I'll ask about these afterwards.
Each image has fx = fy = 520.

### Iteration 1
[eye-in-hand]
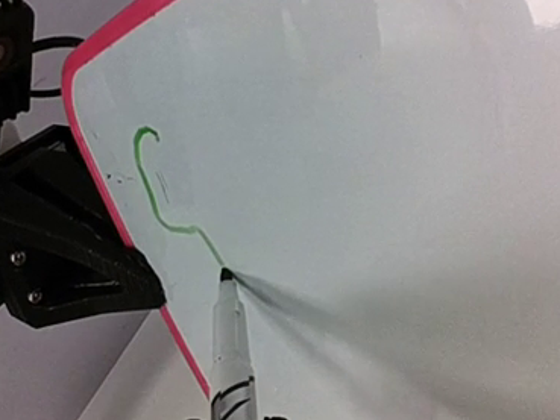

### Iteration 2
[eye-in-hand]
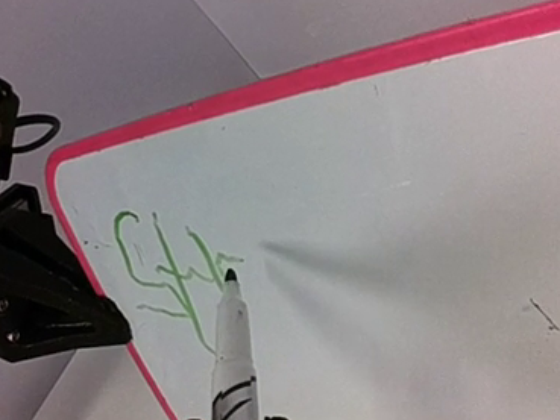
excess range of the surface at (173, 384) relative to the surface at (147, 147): 6.6 cm
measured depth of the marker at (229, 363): 11.3 cm
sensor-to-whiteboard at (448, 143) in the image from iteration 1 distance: 7.5 cm
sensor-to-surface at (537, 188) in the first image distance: 6.9 cm
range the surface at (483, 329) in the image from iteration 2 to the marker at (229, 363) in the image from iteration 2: 6.3 cm
